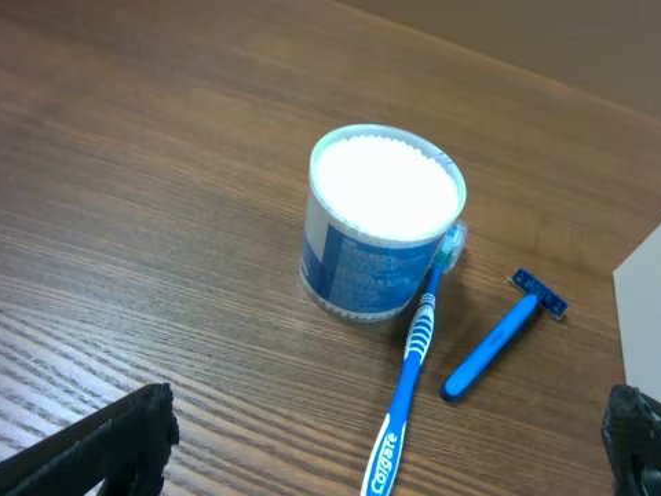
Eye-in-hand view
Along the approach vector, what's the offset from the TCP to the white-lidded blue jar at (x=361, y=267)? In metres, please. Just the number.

0.127

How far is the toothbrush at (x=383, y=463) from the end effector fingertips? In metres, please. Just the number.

0.134

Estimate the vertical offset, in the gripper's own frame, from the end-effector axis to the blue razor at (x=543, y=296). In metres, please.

0.088 down

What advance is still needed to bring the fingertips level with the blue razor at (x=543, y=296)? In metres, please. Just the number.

0.184

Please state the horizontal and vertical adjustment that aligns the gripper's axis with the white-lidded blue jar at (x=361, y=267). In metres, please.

0.015 to the left and 0.035 down

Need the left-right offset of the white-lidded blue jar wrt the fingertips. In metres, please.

0.015 to the left

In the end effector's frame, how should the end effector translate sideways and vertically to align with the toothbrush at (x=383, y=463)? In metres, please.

0.004 to the left and 0.112 down

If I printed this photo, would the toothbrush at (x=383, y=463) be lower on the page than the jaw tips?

yes

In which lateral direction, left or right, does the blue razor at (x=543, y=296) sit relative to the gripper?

right

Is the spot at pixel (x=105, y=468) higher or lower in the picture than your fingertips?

lower

